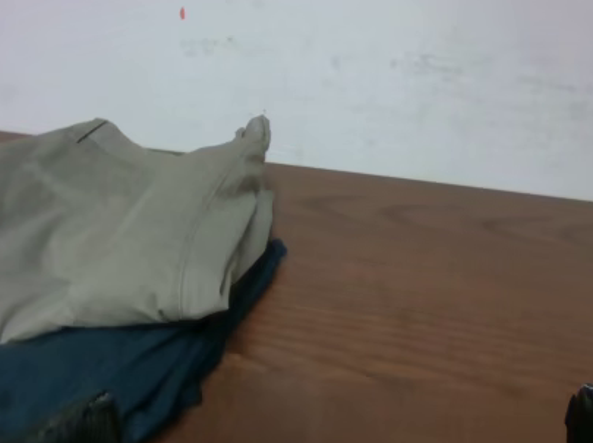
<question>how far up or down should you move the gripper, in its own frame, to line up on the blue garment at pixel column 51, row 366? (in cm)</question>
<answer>down 9.5cm</answer>
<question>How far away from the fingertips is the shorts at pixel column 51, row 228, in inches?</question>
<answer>12.1in</answer>
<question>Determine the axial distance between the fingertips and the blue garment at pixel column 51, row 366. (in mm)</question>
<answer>123mm</answer>
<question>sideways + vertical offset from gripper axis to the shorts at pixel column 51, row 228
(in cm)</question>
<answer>left 20.1cm; down 6.0cm</answer>
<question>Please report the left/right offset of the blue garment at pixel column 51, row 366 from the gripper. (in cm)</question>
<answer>left 15.5cm</answer>
